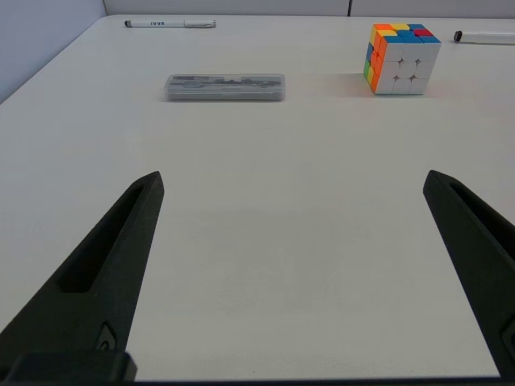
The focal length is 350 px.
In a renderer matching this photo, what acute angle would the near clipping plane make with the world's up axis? ~42°
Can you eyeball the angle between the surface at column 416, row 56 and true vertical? ~1°
